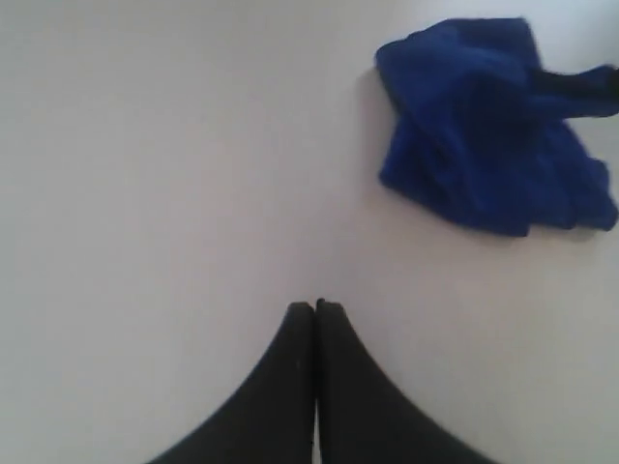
What depth does the camera see the towel at (x=493, y=127) at in centimetres?
40.9 centimetres
Estimate the distance from the camera to the surface at (x=55, y=67). In centimetres, please.
33.9 centimetres
How far is the surface at (x=324, y=260) from me, looking through this camera in centimetres?
32.8 centimetres
Depth to the surface at (x=543, y=160), please. In centimetres, please.
40.9 centimetres
Could you estimate how far the surface at (x=397, y=240) is from the camera in centimetres?
34.9 centimetres
What's the distance from my viewpoint to the surface at (x=156, y=188) in centimetres?
31.9 centimetres
I want to know how far the surface at (x=226, y=233) is from the camera. In centimetres, please.
31.8 centimetres
